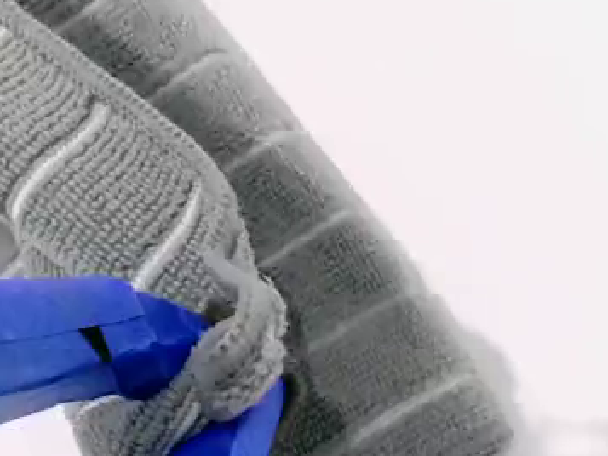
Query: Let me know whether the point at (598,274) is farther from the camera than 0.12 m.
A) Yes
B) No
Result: A
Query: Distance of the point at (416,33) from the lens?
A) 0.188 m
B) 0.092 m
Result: A
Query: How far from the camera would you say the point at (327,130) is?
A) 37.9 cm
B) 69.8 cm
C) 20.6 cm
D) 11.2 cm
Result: C
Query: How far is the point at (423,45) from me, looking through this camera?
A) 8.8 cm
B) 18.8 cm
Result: B
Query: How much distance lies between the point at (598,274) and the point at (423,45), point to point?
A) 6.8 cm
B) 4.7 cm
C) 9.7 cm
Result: A
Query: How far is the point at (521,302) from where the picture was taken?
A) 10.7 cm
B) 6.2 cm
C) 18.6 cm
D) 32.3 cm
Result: C
